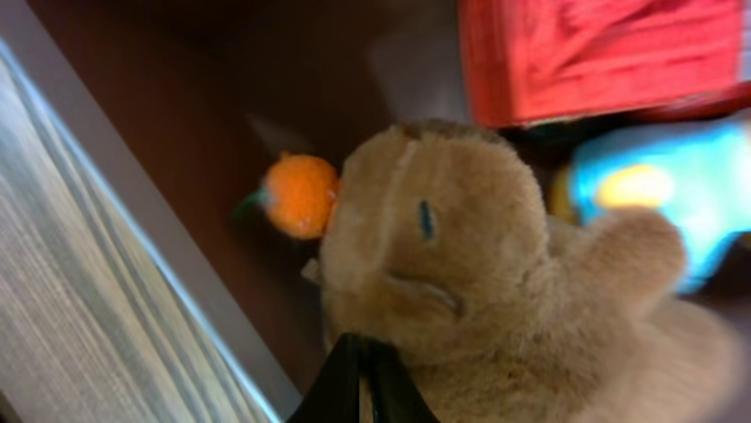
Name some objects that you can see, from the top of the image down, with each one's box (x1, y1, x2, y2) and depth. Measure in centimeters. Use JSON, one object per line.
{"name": "blue yellow package", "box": [564, 110, 751, 293], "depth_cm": 9.8}
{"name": "brown plush toy", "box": [320, 121, 742, 423], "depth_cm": 8.6}

